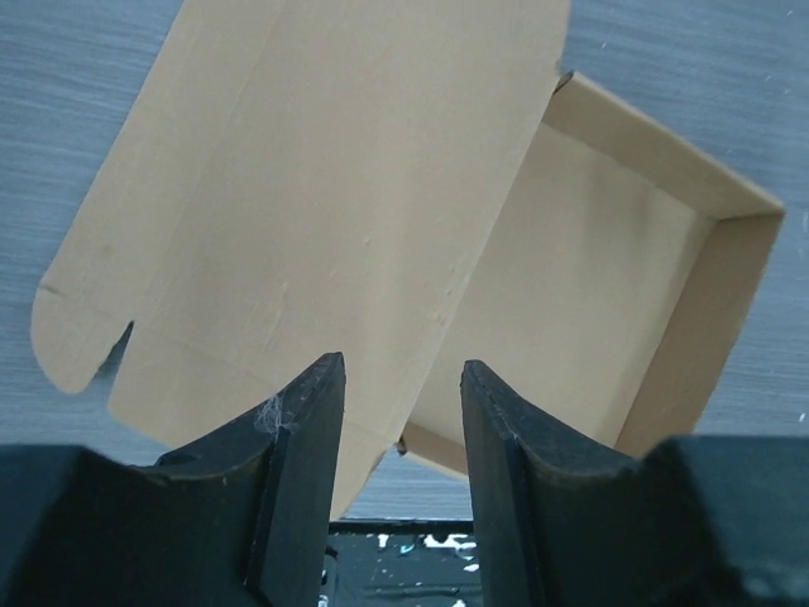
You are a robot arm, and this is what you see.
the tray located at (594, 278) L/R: right
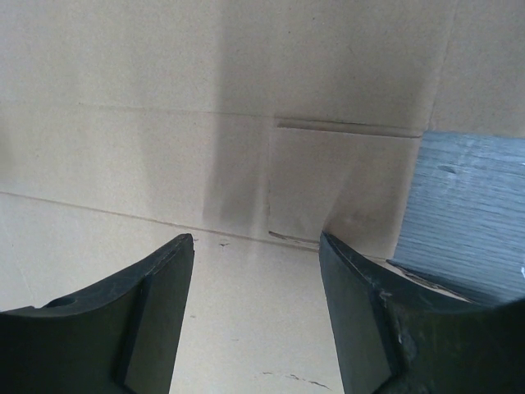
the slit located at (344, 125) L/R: right
